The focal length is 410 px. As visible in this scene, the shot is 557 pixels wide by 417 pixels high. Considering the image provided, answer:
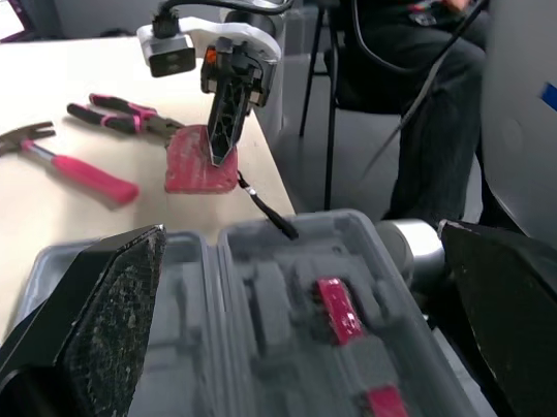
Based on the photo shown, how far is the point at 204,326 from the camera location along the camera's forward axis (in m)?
0.24

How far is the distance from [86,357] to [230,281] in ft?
0.69

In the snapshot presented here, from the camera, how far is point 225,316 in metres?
0.25

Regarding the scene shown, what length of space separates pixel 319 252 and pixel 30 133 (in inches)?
12.92

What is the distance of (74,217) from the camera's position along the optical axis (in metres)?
0.33

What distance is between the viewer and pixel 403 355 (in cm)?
23.5

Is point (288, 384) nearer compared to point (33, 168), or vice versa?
point (288, 384)

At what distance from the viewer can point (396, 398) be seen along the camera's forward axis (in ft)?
0.69

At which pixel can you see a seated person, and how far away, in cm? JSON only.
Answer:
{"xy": [422, 11], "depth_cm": 98.2}

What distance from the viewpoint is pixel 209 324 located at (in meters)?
0.24

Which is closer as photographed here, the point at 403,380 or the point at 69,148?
the point at 403,380

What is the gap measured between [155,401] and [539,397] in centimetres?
19.5

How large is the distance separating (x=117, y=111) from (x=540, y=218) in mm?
413

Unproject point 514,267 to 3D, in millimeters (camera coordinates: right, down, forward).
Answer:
(43, 11, 76)

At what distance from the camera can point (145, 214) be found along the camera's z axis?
333mm

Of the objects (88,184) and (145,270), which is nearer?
(145,270)

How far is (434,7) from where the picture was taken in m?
0.98

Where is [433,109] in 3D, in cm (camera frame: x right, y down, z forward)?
(32.4, -20.5, 84.8)
